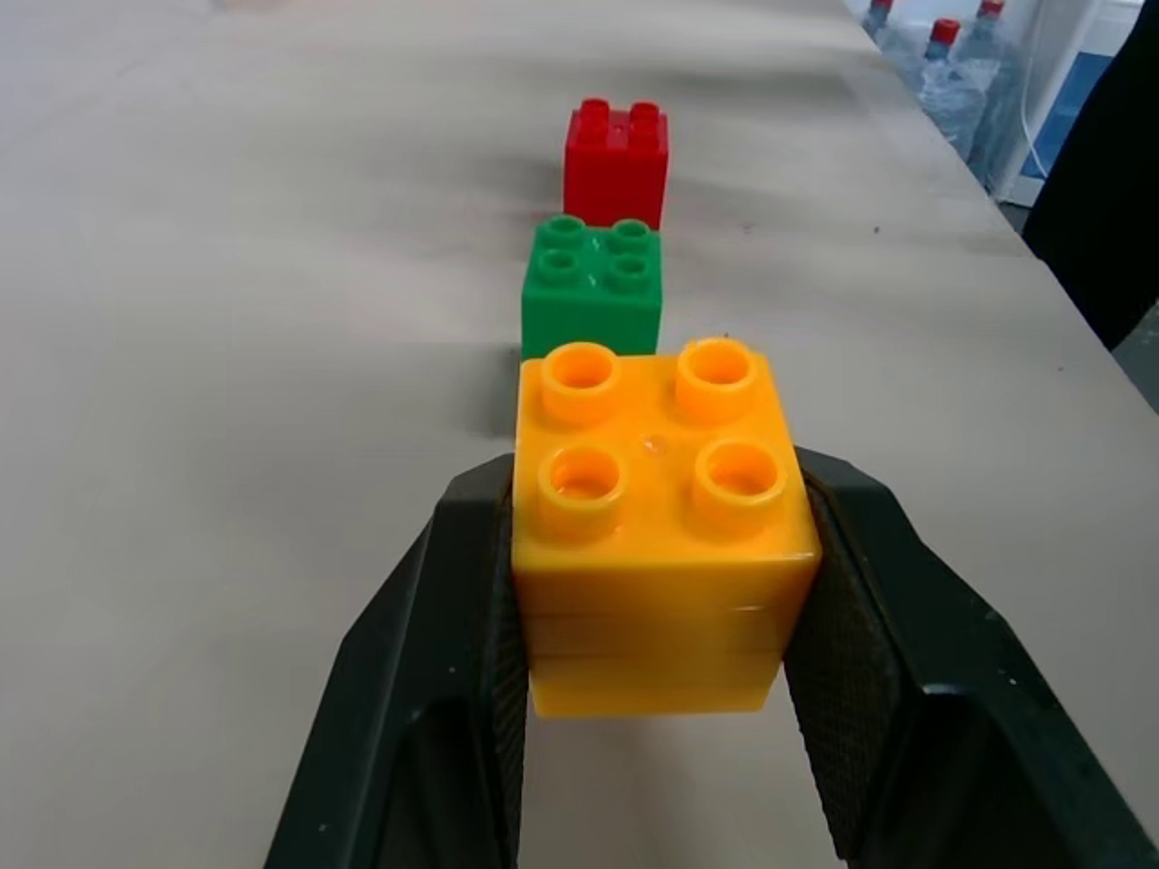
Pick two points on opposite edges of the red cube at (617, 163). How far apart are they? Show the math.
True size ≈ 3.1 cm
Endpoints: (566, 160), (667, 167)
Apparent size = √((667 - 566)² + (167 - 160)²) = 101 px
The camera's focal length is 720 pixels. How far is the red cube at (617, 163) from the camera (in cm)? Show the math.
Distance from the camera = focal length × true size / apparent size = 720 × 3.1 / 101 = 22.1 cm
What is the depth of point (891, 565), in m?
0.067
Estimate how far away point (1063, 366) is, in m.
0.210
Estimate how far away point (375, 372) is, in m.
0.191
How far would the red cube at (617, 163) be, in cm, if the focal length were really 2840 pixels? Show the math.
Distance from the camera = focal length × true size / apparent size = 2840 × 3.1 / 101 = 87.2 cm
